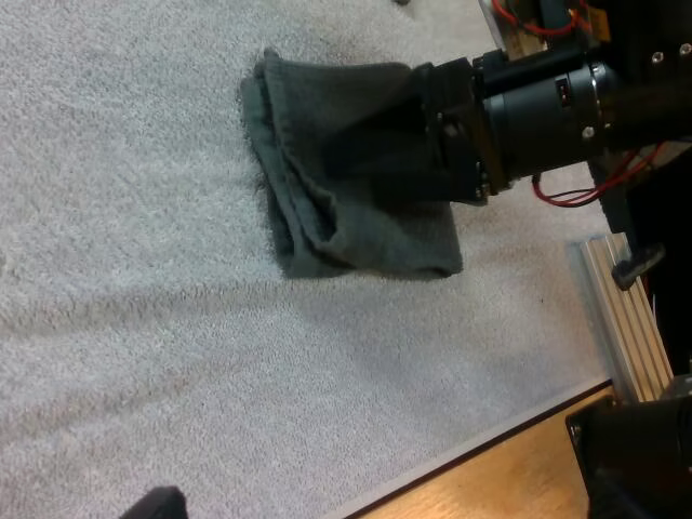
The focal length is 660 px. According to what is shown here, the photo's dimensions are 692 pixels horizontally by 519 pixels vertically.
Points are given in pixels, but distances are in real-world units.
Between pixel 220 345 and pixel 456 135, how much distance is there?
154mm

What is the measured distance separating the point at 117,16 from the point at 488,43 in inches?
13.00

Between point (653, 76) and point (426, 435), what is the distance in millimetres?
244

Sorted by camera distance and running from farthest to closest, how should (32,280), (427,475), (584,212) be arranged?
(584,212) > (427,475) > (32,280)

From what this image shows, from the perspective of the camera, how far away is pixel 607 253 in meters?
0.627

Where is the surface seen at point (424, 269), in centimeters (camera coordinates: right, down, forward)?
(4.4, -0.1, 44.2)

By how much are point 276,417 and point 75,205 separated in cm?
14.2

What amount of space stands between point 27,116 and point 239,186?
0.106 m

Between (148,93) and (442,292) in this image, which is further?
(442,292)

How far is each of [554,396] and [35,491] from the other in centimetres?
38.9

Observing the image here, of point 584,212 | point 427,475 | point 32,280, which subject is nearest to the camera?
point 32,280

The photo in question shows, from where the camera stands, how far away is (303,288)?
1.217 feet

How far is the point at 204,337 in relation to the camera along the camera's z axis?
32.3 centimetres

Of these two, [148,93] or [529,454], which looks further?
[529,454]

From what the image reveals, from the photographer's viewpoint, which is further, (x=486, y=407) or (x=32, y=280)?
(x=486, y=407)

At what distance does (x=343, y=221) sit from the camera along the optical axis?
1.258 feet

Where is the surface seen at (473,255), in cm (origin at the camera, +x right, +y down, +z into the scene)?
(8.4, -1.1, 48.6)

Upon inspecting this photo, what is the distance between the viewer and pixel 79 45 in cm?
30.8

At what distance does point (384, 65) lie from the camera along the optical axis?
443 millimetres

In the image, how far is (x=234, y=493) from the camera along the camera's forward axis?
12.55 inches

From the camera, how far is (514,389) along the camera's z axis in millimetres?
492

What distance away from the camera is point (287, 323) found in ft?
1.176

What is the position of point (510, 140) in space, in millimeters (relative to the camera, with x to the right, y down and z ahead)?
(72, -62, 315)
